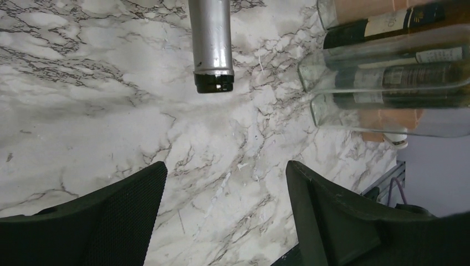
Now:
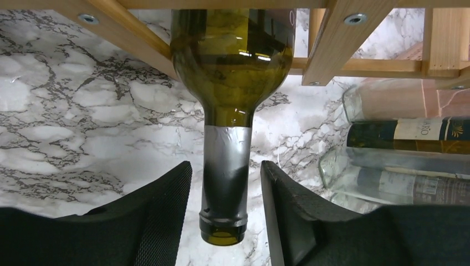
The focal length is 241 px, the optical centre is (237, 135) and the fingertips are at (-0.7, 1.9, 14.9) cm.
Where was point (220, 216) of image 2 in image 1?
[211, 68]
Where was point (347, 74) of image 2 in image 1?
out of view
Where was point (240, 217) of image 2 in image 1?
[227, 68]
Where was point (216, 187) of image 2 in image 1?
[205, 43]
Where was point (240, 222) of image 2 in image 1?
[228, 71]
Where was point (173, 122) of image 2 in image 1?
[158, 18]
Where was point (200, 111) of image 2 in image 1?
[182, 8]
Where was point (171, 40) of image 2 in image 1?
out of view
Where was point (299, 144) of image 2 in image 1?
[278, 48]
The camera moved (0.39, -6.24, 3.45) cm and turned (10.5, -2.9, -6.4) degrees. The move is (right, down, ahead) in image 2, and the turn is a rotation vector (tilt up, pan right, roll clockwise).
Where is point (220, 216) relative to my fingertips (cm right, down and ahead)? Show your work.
In image 1: (211, 68)
Lens distortion: small
With the camera's turn undone = (211, 68) rotated by (-10.5, 2.9, 6.4) degrees = (229, 112)
Parallax in y = 112 - 216 = -104 px
Pixels from centre = 112 - 135 = -23 px
Depth = (focal length * move down - pixels from centre * move ahead) / parallax = (241 * (-6.24) - (-23) * 3.45) / (-104) = (-1503.84 - (-79.35)) / (-104) = -1424.49 / (-104) = 13.7 cm
Right of the camera = (x - centre x) * depth / focal length = (220 - 237) * 13.7 / 241 = -1.0 cm
Down from the camera = (y - centre y) * depth / focal length = (216 - 135) * 13.7 / 241 = 4.6 cm
Offset = (right, down, depth) - fingertips = (-1.0, 4.6, 13.7) - (-0.7, 1.9, 14.9) = (-0.3, 2.7, -1.2) cm
Would the fingertips close on that exact spot? maybe
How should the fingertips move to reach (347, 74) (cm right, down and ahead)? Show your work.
In image 1: out of view, so can't triangulate
Estimated depth: about 18.7 cm
Right of the camera: about 8.7 cm
Down from the camera: about -4.8 cm
Offset = (right, down, depth) - fingertips = (8.7, -4.8, 18.7) - (-0.7, 1.9, 14.9) = (9.4, -6.7, 3.8) cm
Would the fingertips close on that exact spot? no
